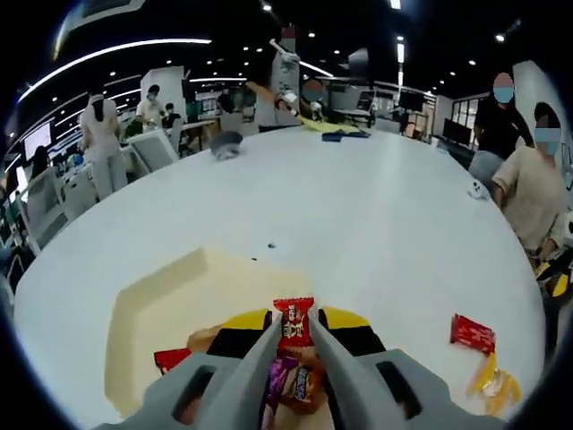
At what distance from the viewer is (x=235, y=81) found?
4.150m

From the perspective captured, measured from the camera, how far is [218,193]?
1.207 ft

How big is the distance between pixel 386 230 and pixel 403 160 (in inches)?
20.12

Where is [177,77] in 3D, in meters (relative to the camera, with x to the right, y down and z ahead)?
(-3.051, -3.860, 3.302)

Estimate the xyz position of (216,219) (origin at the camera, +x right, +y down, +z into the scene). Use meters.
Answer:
(-0.122, -0.002, 0.293)

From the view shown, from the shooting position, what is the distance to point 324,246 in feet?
0.799

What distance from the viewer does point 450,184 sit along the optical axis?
18.10 inches

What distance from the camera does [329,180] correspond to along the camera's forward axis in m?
0.420

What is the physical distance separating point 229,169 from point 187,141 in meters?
3.662

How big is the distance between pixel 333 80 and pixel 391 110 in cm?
179.6

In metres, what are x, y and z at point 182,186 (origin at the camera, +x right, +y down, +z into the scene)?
(-0.268, -0.084, 0.408)

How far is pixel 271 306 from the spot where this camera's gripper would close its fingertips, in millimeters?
48

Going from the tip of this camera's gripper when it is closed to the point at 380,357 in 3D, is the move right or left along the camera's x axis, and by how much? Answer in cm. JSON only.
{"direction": "right", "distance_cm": 3.4}

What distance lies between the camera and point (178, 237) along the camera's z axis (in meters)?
0.254

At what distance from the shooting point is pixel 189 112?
2.664 m

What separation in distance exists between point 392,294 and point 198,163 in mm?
629

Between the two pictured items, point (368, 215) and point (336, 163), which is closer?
point (368, 215)

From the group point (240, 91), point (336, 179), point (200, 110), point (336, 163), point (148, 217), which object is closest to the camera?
point (148, 217)

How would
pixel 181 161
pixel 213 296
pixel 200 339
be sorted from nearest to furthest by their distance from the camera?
pixel 200 339 → pixel 213 296 → pixel 181 161

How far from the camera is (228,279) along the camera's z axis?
178mm

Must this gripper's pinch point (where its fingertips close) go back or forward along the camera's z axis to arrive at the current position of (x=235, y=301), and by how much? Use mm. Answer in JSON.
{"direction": "forward", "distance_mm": 41}

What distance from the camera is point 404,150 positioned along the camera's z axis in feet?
2.558

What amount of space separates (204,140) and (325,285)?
385.6 centimetres

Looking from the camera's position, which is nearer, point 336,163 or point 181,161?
point 336,163

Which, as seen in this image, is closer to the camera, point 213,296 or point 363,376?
point 363,376

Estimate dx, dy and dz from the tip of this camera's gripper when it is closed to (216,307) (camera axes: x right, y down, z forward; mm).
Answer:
(-69, 32, 33)

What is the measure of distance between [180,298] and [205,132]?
3.735 meters
